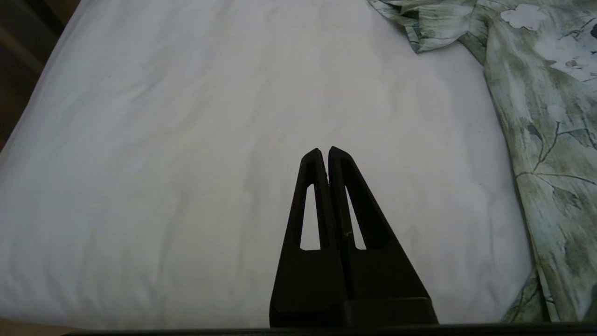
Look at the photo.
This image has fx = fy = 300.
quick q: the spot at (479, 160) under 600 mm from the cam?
yep
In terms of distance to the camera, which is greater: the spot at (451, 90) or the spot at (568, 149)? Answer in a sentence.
For the spot at (451, 90) versus the spot at (568, 149), the deeper object is the spot at (451, 90).
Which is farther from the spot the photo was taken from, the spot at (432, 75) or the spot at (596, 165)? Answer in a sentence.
Comparing how far the spot at (432, 75) and the spot at (596, 165) are from the camera, the farther is the spot at (432, 75).
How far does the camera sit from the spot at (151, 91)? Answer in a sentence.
In this image, the depth of the spot at (151, 91) is roughly 345 mm.
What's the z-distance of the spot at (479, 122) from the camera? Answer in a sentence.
The depth of the spot at (479, 122) is 278 mm.
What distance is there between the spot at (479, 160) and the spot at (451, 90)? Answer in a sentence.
The spot at (451, 90) lies at a distance from the spot at (479, 160) of about 83 mm.
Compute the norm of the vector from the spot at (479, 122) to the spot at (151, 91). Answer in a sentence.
The actual distance between the spot at (479, 122) and the spot at (151, 91) is close to 344 mm.
